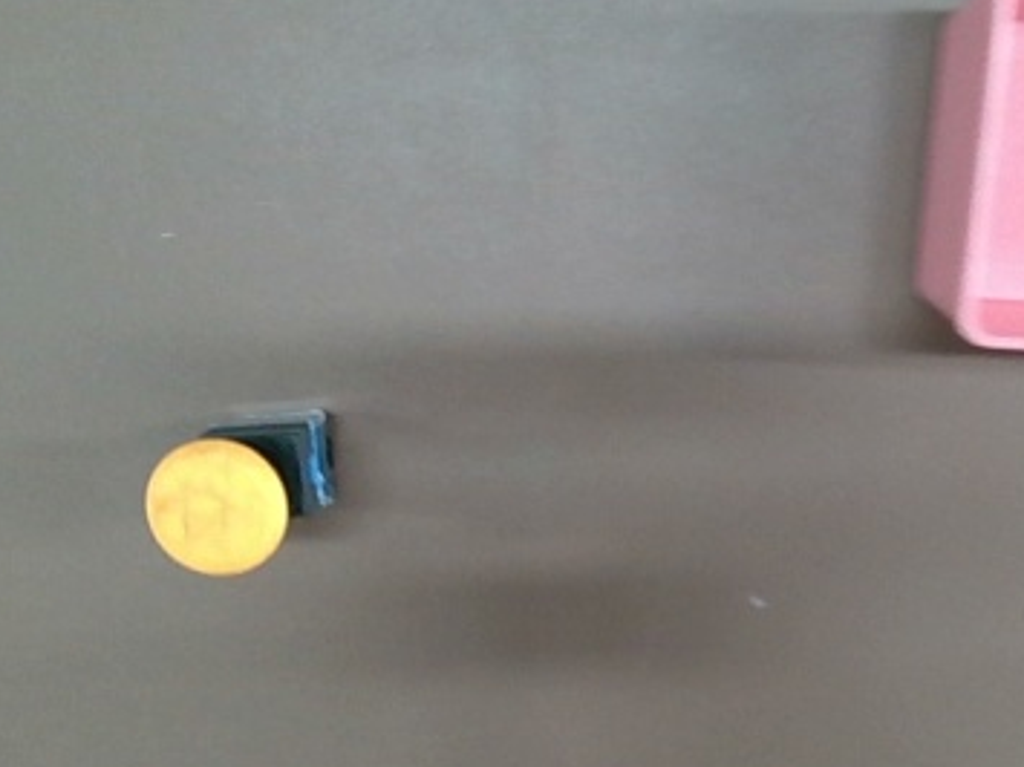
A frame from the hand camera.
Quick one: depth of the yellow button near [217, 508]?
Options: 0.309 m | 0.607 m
0.309 m
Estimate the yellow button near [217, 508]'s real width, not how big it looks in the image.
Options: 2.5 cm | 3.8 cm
3.8 cm
